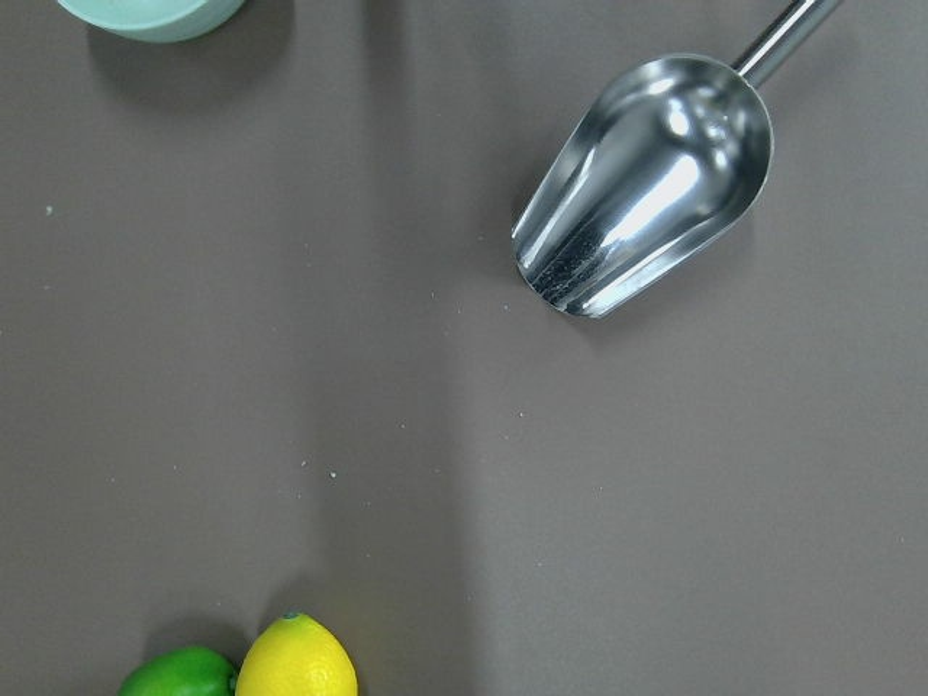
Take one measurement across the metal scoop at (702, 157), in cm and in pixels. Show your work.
Real span ≈ 9.5 cm
Endpoints: (606, 88), (756, 195)
Span in pixels = sqrt((756 - 606)^2 + (195 - 88)^2) = 184 px
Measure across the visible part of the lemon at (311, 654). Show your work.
Real span ≈ 5.4 cm
Endpoints: (247, 654), (347, 654)
Span in pixels = 347 - 247 = 100 px
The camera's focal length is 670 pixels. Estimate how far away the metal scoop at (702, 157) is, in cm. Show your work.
Distance from the camera = focal length * real span / span in pixels = 670 * 9.5 / 184 = 34.6 cm
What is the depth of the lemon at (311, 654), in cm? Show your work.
Distance from the camera = focal length * real span / span in pixels = 670 * 5.4 / 100 = 36.2 cm
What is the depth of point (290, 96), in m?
0.408
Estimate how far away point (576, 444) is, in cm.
38.6
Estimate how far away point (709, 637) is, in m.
0.377
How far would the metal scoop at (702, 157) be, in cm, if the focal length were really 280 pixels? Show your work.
Distance from the camera = focal length * real span / span in pixels = 280 * 9.5 / 184 = 14.5 cm
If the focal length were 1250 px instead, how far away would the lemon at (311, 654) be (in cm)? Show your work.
Distance from the camera = focal length * real span / span in pixels = 1250 * 5.4 / 100 = 67.5 cm
